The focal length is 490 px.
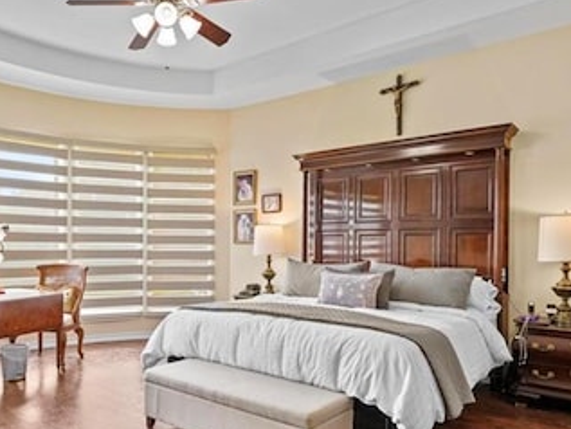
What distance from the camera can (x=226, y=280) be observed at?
6.32m

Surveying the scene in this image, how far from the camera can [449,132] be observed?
15.3 feet

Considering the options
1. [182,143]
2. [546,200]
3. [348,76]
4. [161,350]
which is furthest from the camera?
[182,143]

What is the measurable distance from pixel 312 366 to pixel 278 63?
11.4 ft

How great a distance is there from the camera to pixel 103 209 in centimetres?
579

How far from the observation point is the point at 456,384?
2.91 metres

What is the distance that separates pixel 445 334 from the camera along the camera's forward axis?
123 inches

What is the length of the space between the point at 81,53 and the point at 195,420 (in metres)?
4.01

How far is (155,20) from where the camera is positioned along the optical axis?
318cm

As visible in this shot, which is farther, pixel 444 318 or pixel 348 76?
pixel 348 76

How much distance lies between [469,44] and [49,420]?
455 cm

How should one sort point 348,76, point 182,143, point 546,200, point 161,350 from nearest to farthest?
point 161,350
point 546,200
point 348,76
point 182,143

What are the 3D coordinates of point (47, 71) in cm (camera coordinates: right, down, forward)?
(-244, -145, 477)

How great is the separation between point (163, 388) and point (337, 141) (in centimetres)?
342

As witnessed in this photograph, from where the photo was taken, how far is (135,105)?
598 cm

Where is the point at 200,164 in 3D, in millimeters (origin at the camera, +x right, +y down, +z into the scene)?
(-1144, -633, 6300)

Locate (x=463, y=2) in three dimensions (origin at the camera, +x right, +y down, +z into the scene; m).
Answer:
(1.37, -1.66, 4.19)

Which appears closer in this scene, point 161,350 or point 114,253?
point 161,350

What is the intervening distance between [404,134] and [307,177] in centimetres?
113

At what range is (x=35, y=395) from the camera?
11.8 ft

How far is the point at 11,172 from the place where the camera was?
16.6 feet

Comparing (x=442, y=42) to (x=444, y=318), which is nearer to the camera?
(x=444, y=318)

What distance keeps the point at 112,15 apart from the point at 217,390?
131 inches
